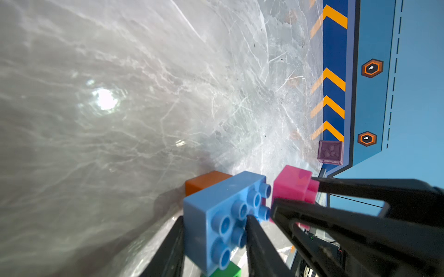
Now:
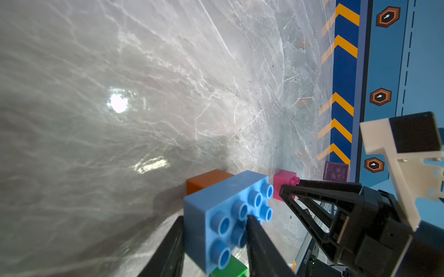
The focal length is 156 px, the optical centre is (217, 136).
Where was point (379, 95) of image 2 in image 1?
[371, 67]
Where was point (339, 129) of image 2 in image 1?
[331, 106]
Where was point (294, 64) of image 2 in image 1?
[280, 42]
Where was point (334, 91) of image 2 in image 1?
[325, 67]
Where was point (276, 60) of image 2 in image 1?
[257, 39]
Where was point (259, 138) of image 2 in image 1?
[244, 129]
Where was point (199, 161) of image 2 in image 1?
[172, 167]
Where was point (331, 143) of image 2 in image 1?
[324, 120]
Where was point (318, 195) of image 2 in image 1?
moved
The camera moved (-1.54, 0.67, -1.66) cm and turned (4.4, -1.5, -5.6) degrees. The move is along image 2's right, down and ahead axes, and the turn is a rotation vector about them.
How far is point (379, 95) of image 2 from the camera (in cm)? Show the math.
In image 1: (371, 67)
Lens distortion: small
Corrected for the turn = (371, 67) rotated by (-4.4, 1.5, 5.6) degrees = (380, 95)
Disparity in x = 380 - 379 = 1 px, too small to triangulate
Depth ≈ 45.4 cm
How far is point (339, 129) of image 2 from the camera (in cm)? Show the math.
In image 1: (331, 106)
Lens distortion: small
Corrected for the turn = (331, 106) rotated by (-4.4, 1.5, 5.6) degrees = (338, 129)
Disparity in x = 338 - 339 = -1 px, too small to triangulate
Depth ≈ 53.4 cm
